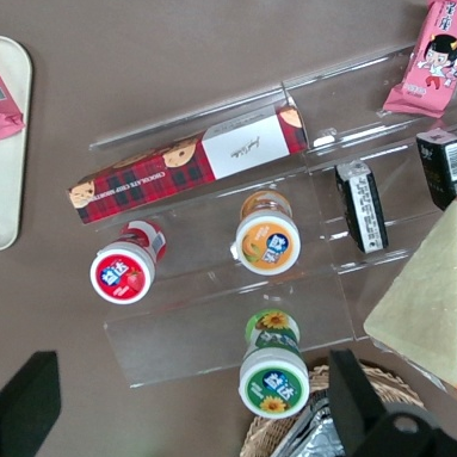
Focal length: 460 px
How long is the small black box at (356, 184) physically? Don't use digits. eight centimetres
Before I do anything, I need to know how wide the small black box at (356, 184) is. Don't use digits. three centimetres
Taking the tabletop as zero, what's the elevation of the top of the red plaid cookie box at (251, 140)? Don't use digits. eleven centimetres
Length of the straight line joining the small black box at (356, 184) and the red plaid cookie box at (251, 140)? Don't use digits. ten centimetres
